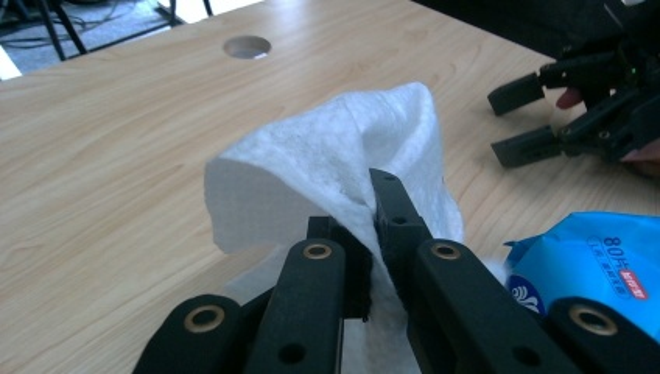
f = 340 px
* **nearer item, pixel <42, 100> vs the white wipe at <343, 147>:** The white wipe at <343, 147>
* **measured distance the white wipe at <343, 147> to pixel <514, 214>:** 180 mm
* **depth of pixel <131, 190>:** 223 mm
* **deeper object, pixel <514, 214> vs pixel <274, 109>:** Pixel <274, 109>
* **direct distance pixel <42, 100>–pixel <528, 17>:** 1206 mm
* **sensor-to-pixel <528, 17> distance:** 1019 mm
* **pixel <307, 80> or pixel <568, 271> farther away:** Pixel <307, 80>
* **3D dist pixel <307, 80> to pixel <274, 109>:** 54 mm
